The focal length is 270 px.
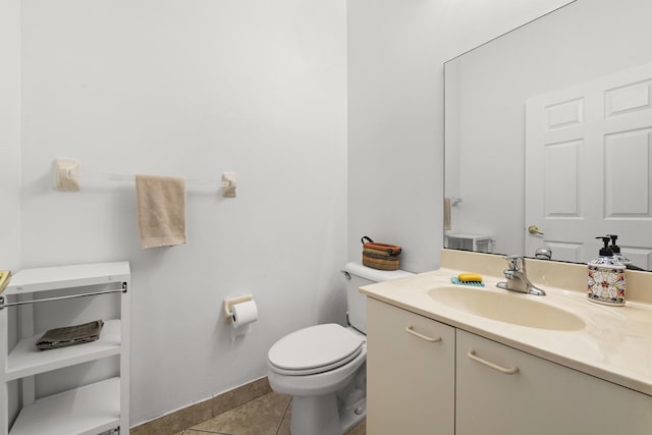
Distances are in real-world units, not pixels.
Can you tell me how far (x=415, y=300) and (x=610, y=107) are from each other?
34.2 inches

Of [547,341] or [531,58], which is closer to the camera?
[547,341]

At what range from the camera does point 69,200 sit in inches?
41.2

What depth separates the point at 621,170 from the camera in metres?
0.83

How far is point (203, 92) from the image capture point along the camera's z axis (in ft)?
4.36

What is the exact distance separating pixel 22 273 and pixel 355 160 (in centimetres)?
165

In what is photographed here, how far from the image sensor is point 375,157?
166cm

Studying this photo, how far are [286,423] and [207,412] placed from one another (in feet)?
1.34

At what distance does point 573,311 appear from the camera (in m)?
0.75

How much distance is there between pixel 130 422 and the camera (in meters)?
1.19

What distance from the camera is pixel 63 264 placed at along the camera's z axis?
1.04 m

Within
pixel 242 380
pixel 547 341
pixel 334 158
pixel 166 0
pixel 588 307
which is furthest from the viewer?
pixel 334 158

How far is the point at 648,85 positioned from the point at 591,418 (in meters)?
0.94

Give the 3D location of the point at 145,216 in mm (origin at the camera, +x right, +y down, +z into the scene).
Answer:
(-764, -4, 1121)

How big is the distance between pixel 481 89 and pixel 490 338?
104 centimetres

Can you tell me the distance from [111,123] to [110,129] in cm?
3

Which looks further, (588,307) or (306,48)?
(306,48)

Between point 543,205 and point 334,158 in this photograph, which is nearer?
point 543,205

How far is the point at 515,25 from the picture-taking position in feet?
3.46

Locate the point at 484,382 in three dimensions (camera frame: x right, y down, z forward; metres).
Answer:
(0.37, 0.39, 0.63)

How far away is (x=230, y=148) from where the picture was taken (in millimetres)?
1407

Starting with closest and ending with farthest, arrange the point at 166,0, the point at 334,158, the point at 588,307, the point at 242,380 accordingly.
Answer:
the point at 588,307 → the point at 166,0 → the point at 242,380 → the point at 334,158

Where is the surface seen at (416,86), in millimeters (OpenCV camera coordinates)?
(480, -700, 1414)
